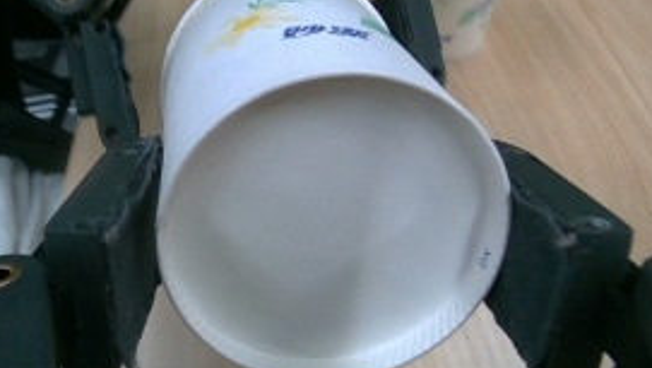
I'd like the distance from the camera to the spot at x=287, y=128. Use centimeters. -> 7.5
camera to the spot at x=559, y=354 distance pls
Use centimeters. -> 8.2
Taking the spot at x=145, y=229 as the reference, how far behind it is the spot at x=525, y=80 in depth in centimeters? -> 24.3
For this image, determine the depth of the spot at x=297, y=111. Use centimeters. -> 7.4
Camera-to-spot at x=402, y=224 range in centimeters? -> 8.4
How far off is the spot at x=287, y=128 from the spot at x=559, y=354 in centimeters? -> 5.2
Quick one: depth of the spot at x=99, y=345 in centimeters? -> 7.1
